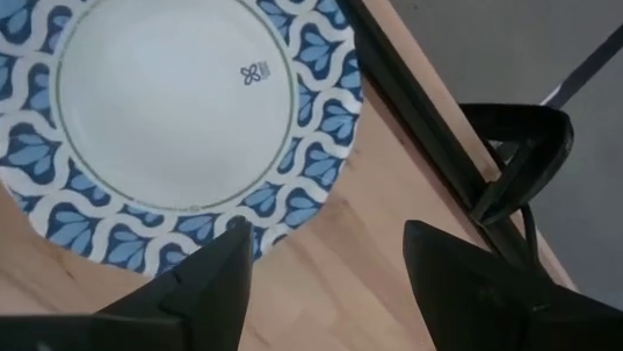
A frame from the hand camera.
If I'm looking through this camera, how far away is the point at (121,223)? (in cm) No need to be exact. 19 centimetres.
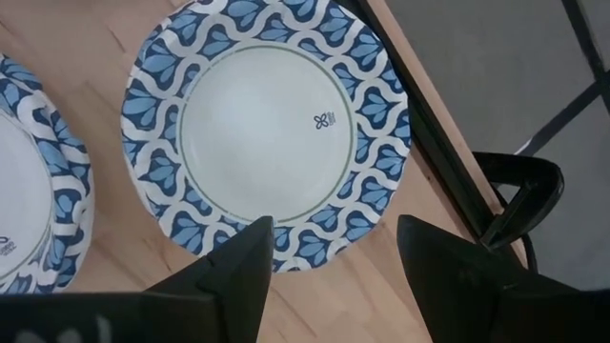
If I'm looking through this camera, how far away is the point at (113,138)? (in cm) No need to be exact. 21 centimetres.
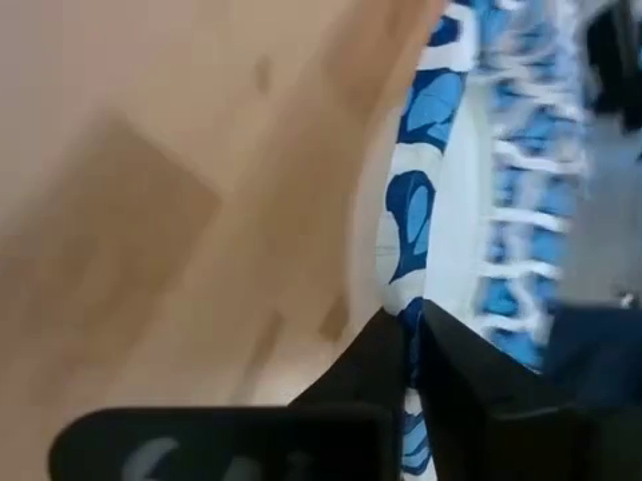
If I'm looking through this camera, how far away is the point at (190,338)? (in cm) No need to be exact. 16 centimetres.
